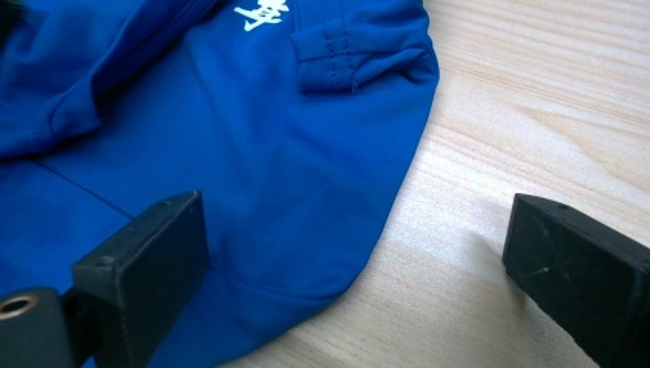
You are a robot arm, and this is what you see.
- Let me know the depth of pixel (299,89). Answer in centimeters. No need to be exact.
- roughly 12 centimeters
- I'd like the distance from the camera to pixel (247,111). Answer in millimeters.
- roughly 108 millimeters
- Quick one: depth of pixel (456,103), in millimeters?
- roughly 127 millimeters
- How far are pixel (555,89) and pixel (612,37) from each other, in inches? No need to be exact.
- roughly 2 inches
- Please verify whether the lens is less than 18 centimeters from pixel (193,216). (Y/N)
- Y
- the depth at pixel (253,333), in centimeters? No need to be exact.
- roughly 9 centimeters
